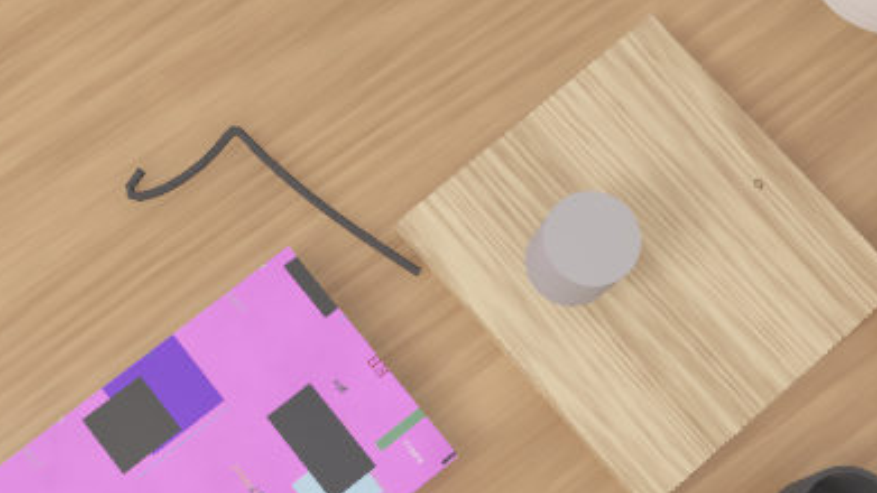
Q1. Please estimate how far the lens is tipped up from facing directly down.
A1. ~16 deg

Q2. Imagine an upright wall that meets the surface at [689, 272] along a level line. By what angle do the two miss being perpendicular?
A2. ~0 deg

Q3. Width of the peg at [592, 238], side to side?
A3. ~4.6 centimeters

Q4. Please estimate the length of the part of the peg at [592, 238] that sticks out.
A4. ~4.7 centimeters

